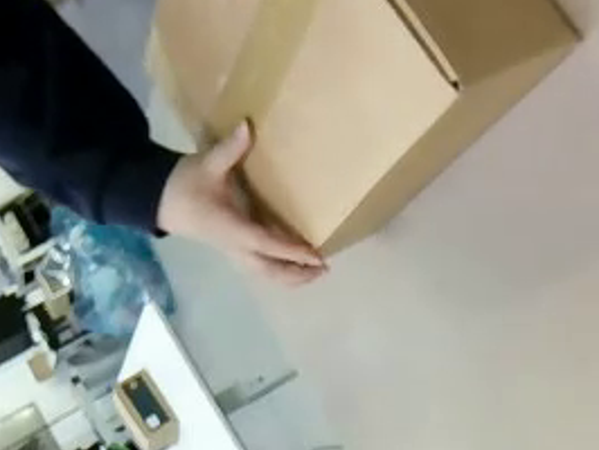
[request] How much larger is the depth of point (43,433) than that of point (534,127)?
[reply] Around 460.6 centimetres.
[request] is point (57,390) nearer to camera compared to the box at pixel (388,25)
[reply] No.
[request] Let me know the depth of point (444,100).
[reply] Around 43.2 centimetres.
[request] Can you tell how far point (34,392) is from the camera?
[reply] Around 520.0 centimetres.
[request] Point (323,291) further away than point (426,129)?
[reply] Yes.
